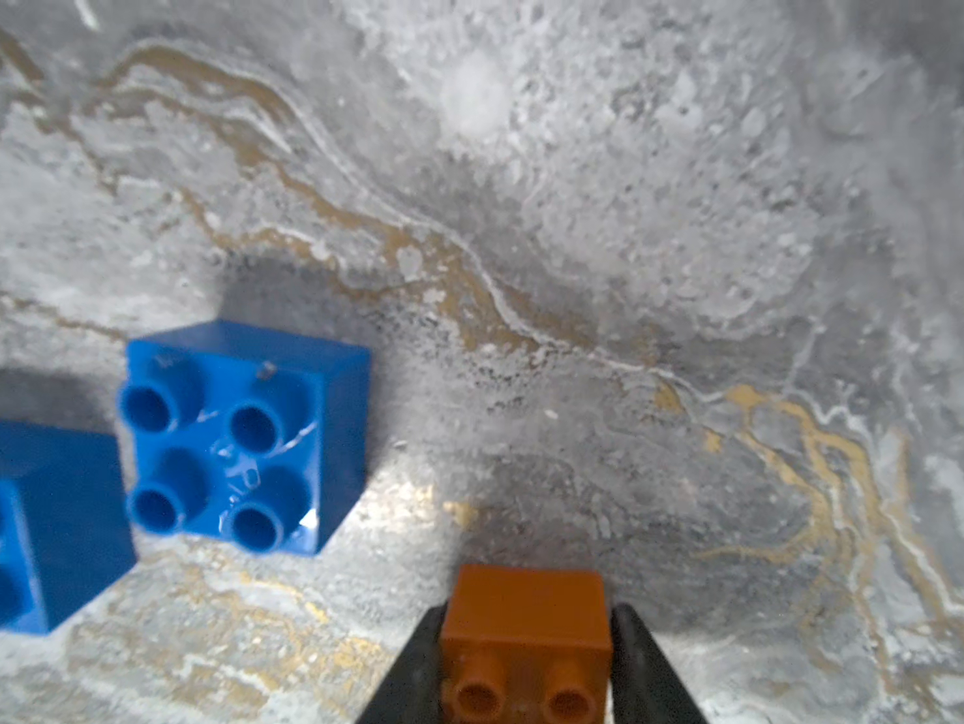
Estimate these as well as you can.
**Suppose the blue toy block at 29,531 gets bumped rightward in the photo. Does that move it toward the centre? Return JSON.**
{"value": "yes"}

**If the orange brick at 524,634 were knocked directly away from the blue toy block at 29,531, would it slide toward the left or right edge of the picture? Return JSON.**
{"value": "right"}

